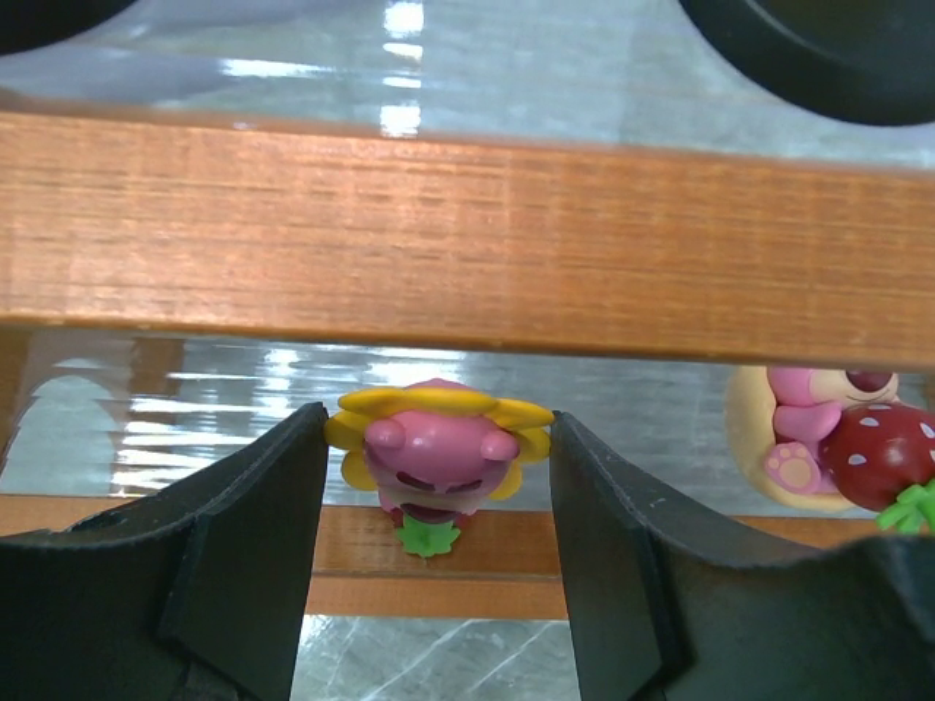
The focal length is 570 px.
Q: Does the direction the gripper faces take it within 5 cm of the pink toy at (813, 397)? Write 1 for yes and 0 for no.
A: 0
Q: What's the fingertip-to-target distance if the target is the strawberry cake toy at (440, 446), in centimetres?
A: About 2.1 cm from the strawberry cake toy at (440, 446).
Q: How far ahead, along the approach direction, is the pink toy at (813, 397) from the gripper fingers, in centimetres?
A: Looks like 1.6 cm.
